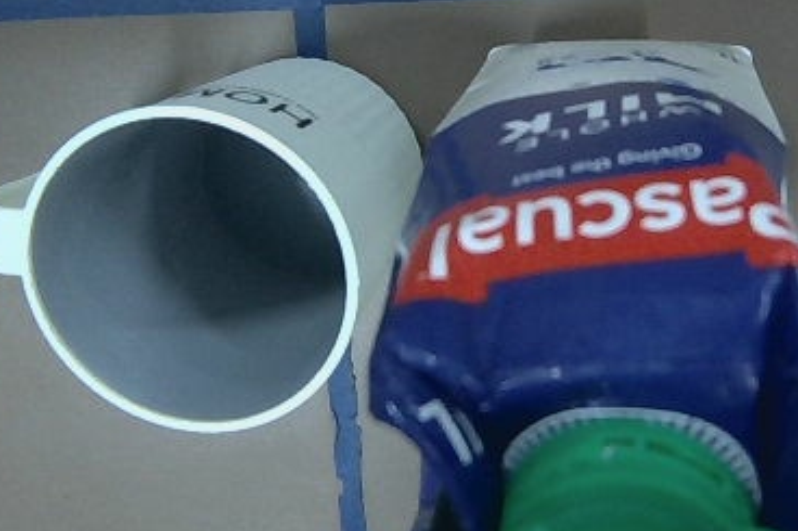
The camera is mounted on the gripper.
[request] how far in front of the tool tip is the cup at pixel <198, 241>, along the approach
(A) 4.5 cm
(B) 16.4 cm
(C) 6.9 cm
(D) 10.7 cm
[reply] (B) 16.4 cm
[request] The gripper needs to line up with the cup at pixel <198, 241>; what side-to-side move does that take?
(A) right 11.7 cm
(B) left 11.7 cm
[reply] (B) left 11.7 cm
